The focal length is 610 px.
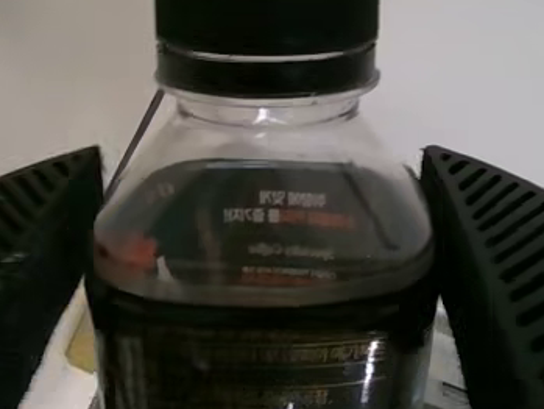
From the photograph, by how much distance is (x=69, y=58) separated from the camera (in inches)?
19.12

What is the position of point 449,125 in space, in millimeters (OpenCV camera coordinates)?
(231, -102, 774)

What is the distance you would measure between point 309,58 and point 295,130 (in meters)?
0.013

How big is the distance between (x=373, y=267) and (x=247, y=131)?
3.0 centimetres

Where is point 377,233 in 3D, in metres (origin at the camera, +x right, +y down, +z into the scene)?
(0.016, 0.004, 0.094)

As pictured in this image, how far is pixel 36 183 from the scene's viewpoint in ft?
0.364

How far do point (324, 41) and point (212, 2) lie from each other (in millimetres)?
18

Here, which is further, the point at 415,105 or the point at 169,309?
the point at 415,105

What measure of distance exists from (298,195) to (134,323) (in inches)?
1.19

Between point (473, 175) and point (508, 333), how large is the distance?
0.037 m

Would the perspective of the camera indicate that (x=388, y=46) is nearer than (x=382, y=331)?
No

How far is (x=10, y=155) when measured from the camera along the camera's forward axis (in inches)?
18.21

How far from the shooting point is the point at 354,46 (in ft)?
0.316

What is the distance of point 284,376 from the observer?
3.44 inches

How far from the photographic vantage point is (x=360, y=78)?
101 mm

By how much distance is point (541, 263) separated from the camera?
0.089 meters

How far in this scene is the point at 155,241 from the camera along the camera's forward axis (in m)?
0.092

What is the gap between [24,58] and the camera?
1.412ft

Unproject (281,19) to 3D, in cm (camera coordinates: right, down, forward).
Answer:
(0.1, -2.8, 8.9)
